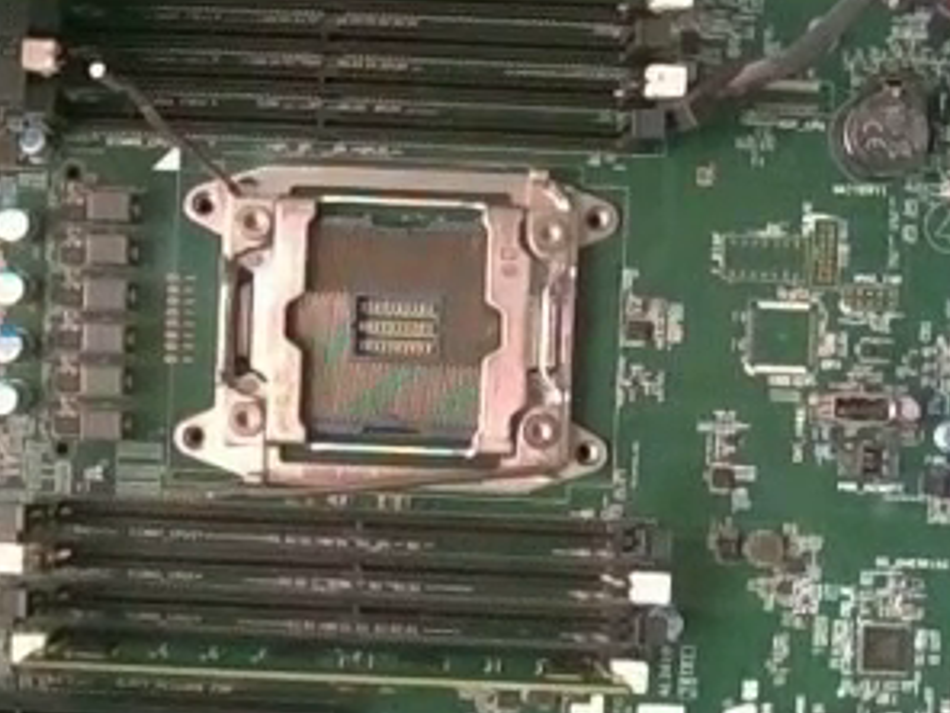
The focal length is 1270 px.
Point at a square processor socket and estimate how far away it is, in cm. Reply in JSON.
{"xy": [393, 300], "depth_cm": 30.2}
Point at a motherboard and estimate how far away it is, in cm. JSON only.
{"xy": [335, 415], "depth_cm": 30.2}
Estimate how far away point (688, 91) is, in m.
0.285
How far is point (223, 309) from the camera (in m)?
0.300
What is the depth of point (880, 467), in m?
0.297
